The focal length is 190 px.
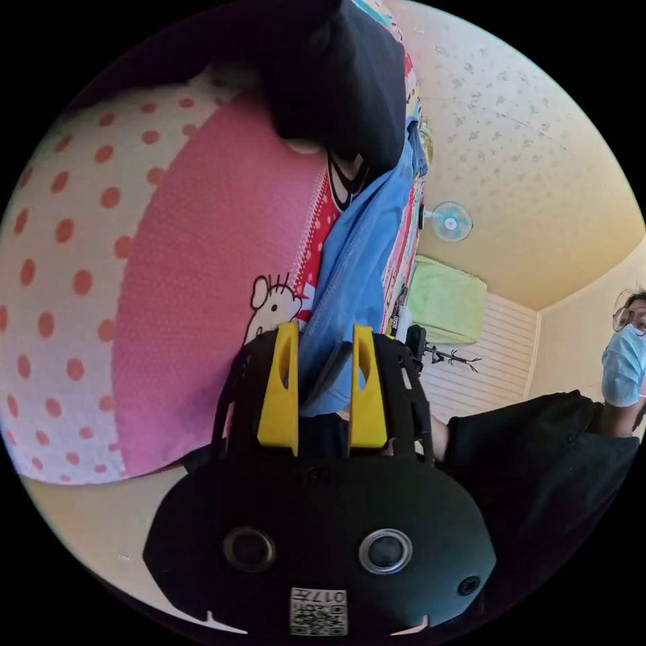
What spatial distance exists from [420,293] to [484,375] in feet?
4.874

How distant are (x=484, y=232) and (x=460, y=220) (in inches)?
20.69

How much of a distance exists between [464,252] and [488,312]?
3.355 feet

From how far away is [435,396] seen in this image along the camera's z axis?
229.8cm

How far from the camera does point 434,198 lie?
1.220m

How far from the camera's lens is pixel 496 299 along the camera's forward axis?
2.060 meters

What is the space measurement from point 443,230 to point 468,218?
239 mm

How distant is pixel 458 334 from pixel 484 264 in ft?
3.006

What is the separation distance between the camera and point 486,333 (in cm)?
207.4

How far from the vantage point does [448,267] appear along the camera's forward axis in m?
2.078

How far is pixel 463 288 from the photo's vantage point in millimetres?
2019

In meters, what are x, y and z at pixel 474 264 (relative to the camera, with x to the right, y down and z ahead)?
(1.796, -0.797, 1.808)

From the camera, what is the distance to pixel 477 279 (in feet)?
6.452

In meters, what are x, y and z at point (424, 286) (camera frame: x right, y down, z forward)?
(1.248, -0.541, 2.175)

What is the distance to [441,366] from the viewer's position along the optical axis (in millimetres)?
2290

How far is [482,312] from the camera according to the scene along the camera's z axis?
193.4 centimetres

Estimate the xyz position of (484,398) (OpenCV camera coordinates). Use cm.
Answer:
(221.6, 96.1, 200.8)
